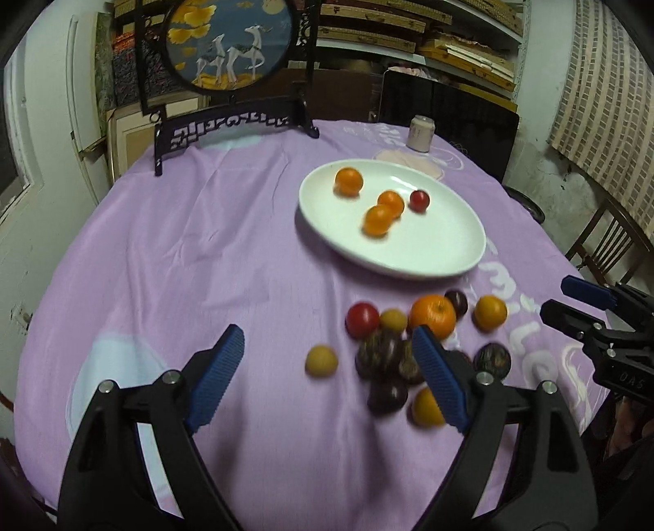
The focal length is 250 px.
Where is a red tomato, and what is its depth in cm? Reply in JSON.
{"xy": [362, 320], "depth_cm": 20.0}
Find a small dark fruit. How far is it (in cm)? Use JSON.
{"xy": [493, 358], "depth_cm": 17.9}
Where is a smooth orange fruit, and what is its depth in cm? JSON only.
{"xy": [432, 310], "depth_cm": 20.1}
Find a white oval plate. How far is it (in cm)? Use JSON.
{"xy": [439, 242], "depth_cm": 30.8}
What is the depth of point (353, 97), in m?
1.077
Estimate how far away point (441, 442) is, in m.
0.142
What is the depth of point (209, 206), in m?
0.318
